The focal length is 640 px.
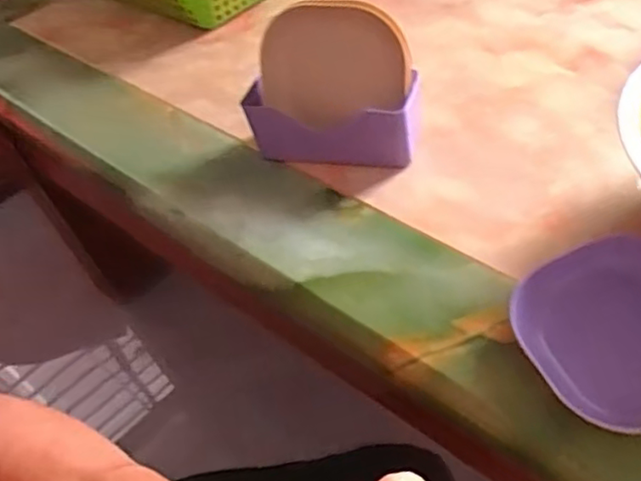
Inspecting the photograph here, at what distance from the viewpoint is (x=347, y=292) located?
0.474 metres

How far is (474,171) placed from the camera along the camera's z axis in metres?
0.530

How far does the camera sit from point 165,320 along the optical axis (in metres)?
1.191

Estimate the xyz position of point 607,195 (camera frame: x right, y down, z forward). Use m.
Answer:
(0.230, -0.036, 0.483)

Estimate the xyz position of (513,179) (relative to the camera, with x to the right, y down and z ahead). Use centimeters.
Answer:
(16.1, -5.1, 51.5)

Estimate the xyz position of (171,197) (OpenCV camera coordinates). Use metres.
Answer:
(-0.125, -0.039, 0.597)

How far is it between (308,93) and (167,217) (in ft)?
0.537

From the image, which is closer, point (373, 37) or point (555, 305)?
point (555, 305)

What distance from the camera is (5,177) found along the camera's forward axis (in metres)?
1.260

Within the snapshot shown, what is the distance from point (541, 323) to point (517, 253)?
9.5 cm

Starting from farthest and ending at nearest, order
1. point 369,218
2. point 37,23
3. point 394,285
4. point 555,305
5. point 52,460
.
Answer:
point 37,23, point 369,218, point 394,285, point 555,305, point 52,460

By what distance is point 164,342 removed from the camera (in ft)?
3.953

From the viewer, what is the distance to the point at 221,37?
0.770 metres

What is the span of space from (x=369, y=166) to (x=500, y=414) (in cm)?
25.7

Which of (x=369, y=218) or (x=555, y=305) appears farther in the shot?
(x=369, y=218)

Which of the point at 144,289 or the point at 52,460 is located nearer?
the point at 52,460

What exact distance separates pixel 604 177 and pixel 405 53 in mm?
194

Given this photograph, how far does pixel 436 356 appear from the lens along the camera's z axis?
423 mm

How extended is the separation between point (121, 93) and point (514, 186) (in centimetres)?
45.6

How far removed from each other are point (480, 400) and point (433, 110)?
307 mm

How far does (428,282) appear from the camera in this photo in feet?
1.515

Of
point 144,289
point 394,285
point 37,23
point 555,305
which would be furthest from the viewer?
point 144,289

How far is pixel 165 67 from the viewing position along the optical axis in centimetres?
77.5
